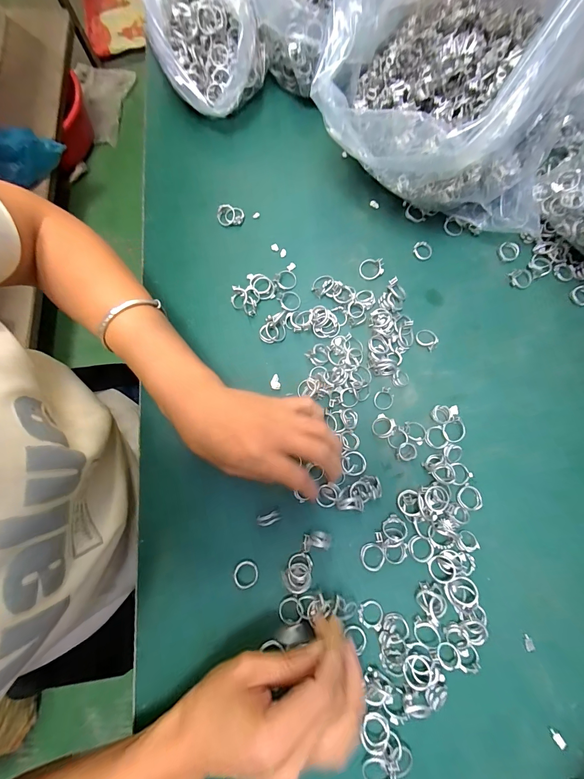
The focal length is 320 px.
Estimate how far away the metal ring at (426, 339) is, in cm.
32.8
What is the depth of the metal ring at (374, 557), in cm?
27.9
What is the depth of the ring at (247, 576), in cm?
27.4
